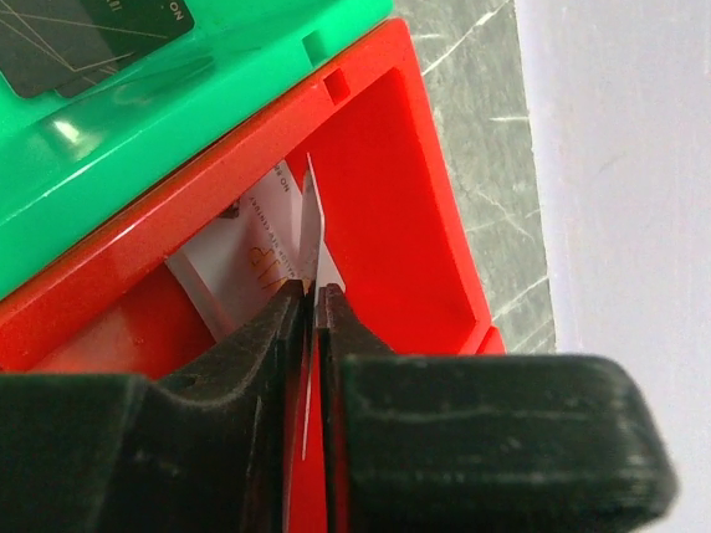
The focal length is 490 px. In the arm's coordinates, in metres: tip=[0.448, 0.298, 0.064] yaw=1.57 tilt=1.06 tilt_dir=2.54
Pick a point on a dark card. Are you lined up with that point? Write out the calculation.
Dark card: at (62, 10)
Where the gripper would land if lowered vertically: (242, 271)
Error right in the image ≈ -0.056 m
Error up in the image ≈ 0.080 m
Image right, in the arm's axes = (cos(yaw), sin(yaw)) = (cos(1.57), sin(1.57)) = (0.001, 1.000)
Image up, in the arm's axes = (-sin(yaw), cos(yaw)) = (-1.000, 0.001)
Move = error right * image right + error up * image up = -0.056 * (0.001, 1.000) + 0.080 * (-1.000, 0.001) = (-0.080, -0.056) m
New position = tip + move = (0.448, 0.298) + (-0.080, -0.056) = (0.368, 0.242) m
Length of the move = sqrt((-0.080)^2 + (-0.056)^2) = 0.098 m
Lined up (within 0.02 m)? 0.098 >= 0.02, so no
